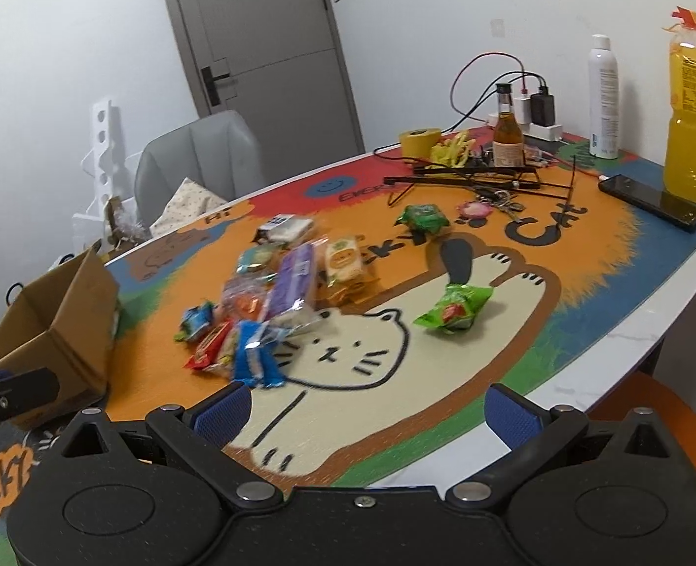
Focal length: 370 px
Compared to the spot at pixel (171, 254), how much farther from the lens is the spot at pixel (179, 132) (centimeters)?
57.3 centimetres
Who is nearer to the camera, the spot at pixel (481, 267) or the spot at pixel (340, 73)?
The spot at pixel (481, 267)
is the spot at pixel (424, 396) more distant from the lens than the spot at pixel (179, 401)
Nope
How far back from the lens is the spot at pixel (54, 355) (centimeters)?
26.7 centimetres
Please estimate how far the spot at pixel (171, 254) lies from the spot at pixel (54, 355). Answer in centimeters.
33.1 centimetres
